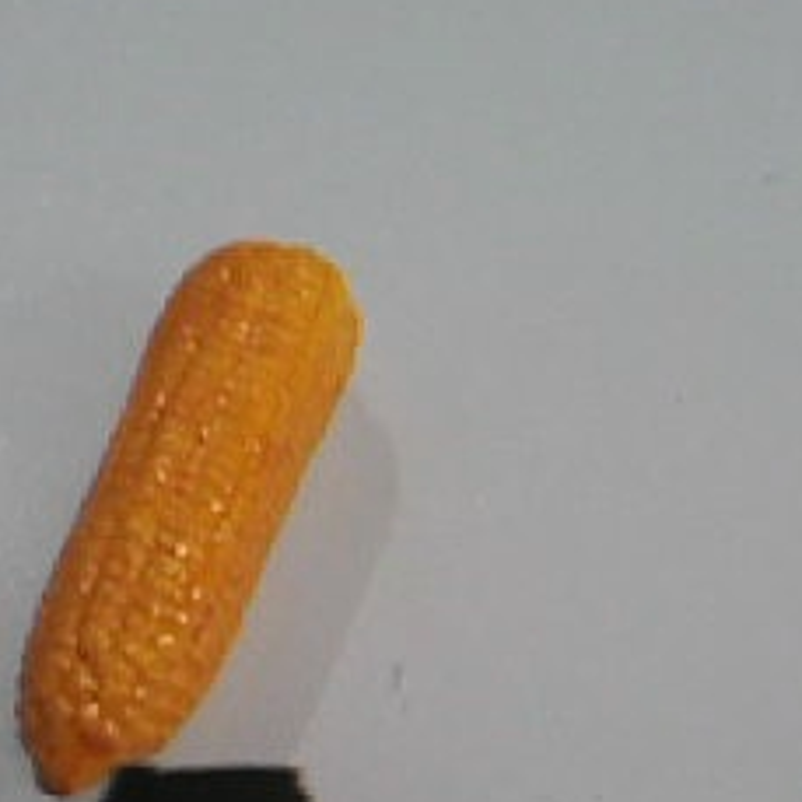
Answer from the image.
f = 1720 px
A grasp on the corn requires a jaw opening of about 0.038 m.
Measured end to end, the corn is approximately 0.129 m.
